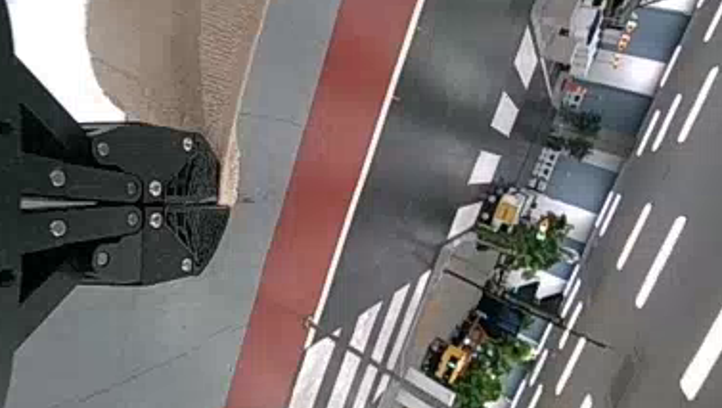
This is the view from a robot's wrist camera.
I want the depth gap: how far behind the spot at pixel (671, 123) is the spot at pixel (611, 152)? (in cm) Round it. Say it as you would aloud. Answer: Three hundred eighty-five centimetres.
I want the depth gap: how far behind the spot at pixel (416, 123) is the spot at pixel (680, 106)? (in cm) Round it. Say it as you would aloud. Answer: Four hundred seventy-two centimetres.
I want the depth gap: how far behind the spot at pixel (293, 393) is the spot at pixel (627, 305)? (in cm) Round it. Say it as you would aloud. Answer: Two hundred fifty-three centimetres.
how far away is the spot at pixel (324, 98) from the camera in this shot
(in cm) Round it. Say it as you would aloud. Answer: Two hundred thirty-one centimetres.
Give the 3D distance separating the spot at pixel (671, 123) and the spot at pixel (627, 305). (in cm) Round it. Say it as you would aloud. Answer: Four hundred seventy-nine centimetres.
